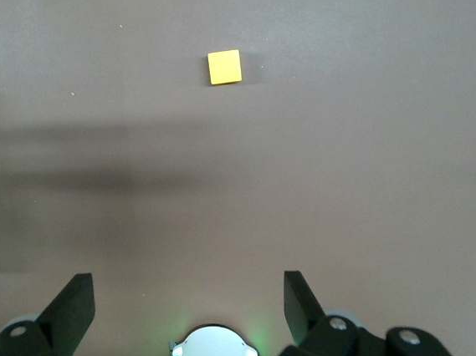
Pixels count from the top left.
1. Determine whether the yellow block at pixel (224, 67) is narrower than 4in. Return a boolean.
true
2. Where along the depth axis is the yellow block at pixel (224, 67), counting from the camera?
~0.525m
